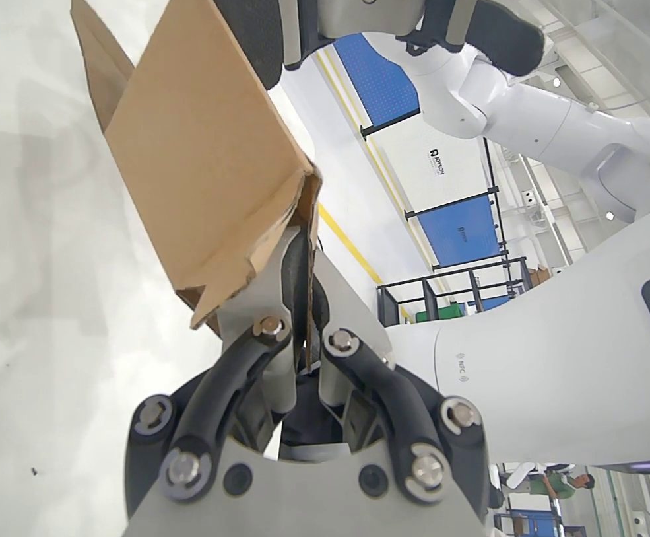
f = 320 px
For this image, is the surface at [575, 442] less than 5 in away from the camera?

no

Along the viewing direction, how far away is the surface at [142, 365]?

244 mm

